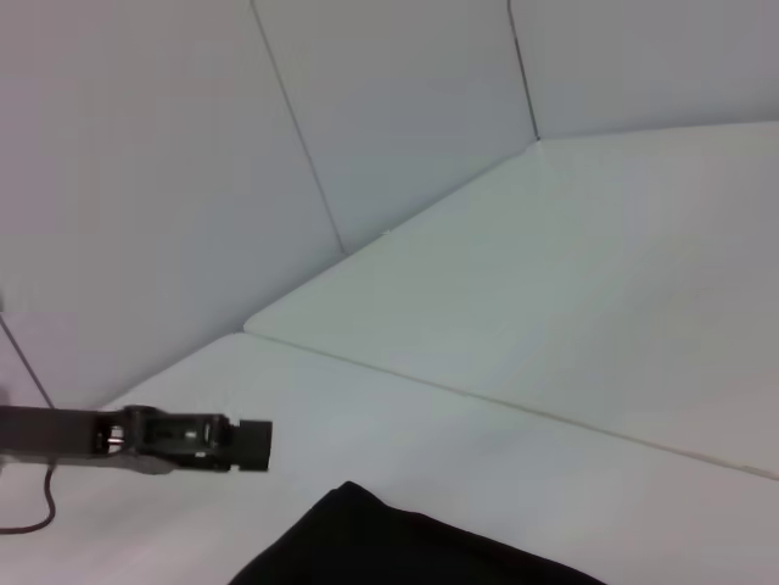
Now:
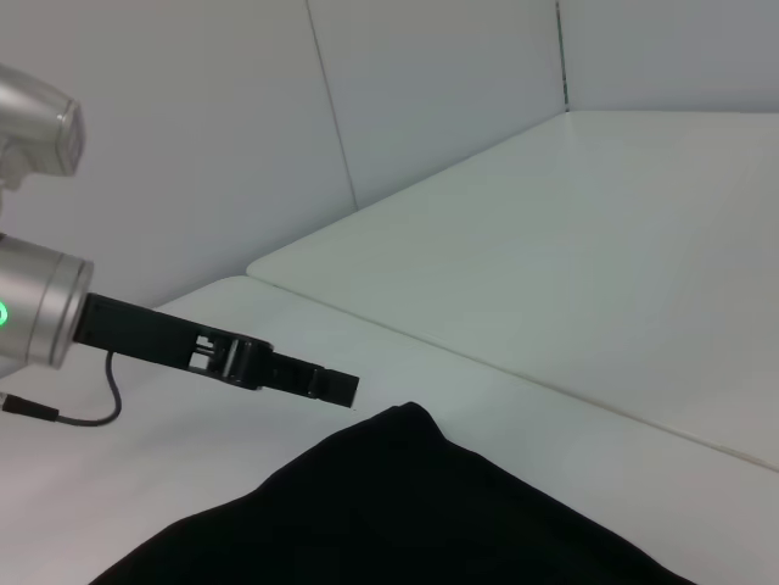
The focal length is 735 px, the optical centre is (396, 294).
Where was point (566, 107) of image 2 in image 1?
[536, 136]
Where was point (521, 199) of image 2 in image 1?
[498, 230]
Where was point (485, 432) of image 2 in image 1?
[472, 460]
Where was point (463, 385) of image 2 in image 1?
[451, 418]
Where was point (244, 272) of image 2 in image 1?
[241, 329]
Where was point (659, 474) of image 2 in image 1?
[633, 484]
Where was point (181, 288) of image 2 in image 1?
[183, 350]
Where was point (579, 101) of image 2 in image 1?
[549, 129]
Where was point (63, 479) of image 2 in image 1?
[84, 547]
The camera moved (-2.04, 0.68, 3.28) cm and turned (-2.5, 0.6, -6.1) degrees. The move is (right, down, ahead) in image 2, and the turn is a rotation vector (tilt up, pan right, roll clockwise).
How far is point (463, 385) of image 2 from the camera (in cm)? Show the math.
In image 1: (451, 418)
Lens distortion: small
With the camera's turn undone = (451, 418) rotated by (2.5, -0.6, 6.1) degrees = (431, 390)
Shift in x = 431 - 463 = -32 px
Pixels from centre = 431 - 396 = 35 px
Depth = (focal length * move right - pixels from centre * move ahead) / shift = (735 * (-2.04) - 35 * 3.28) / (-32) = (-1499.4 - 114.8) / (-32) = -1614.2 / (-32) = 50.4 cm
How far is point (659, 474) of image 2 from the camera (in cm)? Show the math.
In image 1: (633, 484)
Lens distortion: small
With the camera's turn undone = (633, 484) rotated by (2.5, -0.6, 6.1) degrees = (603, 473)
Shift in x = 603 - 659 = -56 px
Pixels from centre = 603 - 396 = 207 px
Depth = (focal length * move right - pixels from centre * move ahead) / shift = (735 * (-2.04) - 207 * 3.28) / (-56) = (-1499.4 - 678.96) / (-56) = -2178.36 / (-56) = 38.9 cm
